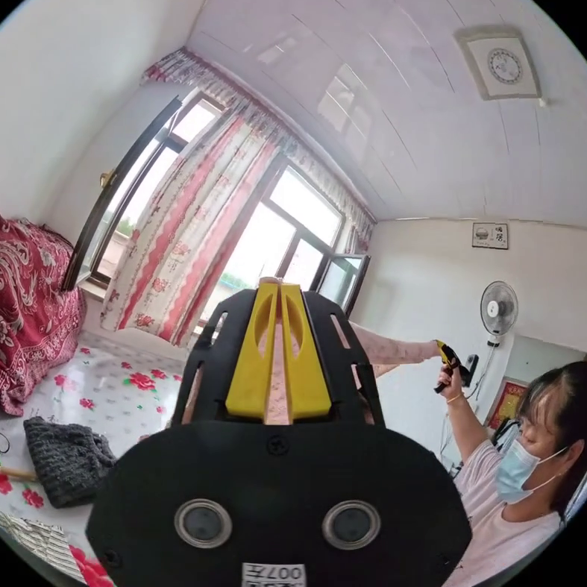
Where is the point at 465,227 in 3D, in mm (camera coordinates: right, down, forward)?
(2038, -742, 1908)

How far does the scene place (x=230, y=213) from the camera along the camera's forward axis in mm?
1656

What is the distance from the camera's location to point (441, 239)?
82.67 inches

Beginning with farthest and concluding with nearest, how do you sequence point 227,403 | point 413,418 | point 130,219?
point 413,418 > point 130,219 > point 227,403

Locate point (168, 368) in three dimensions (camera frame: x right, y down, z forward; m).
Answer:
(-0.988, 0.610, 1.443)

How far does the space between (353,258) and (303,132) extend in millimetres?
1561

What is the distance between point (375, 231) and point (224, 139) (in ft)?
7.599

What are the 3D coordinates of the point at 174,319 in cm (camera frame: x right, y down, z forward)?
(-93.1, 21.4, 148.8)

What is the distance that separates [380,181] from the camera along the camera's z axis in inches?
84.04

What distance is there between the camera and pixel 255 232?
2043 millimetres

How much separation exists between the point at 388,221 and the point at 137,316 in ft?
10.365

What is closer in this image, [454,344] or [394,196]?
[454,344]

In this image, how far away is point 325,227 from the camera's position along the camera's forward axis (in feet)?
8.717

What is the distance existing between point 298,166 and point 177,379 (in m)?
2.270

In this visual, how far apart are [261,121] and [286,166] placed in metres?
0.554

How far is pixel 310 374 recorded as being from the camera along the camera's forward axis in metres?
0.073

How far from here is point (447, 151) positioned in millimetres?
1281

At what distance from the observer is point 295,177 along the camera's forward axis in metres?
2.185

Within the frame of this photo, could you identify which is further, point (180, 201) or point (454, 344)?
point (454, 344)

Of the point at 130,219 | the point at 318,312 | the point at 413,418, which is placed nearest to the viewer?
the point at 318,312

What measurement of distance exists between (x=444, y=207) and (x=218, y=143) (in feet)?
8.211

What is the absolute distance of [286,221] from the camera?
225.5 cm
